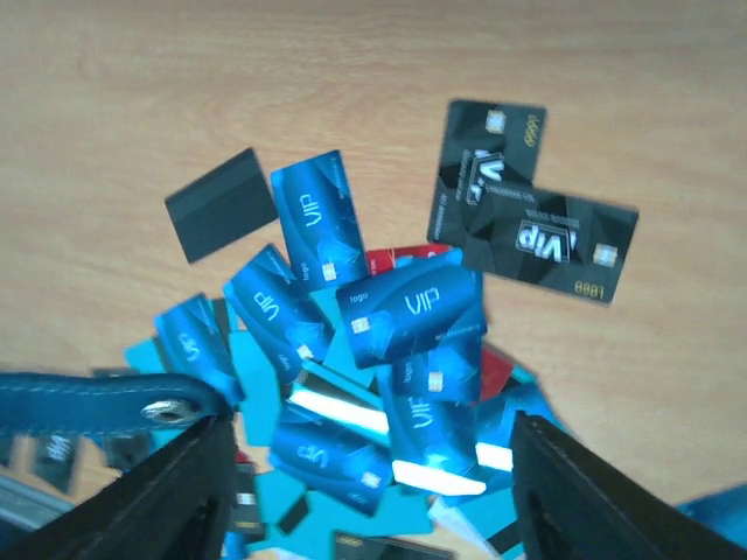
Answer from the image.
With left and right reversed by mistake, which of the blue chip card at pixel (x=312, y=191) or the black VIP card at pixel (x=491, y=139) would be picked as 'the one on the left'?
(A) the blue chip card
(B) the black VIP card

B

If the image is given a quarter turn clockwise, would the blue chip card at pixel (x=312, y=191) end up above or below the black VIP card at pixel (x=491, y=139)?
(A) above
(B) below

A

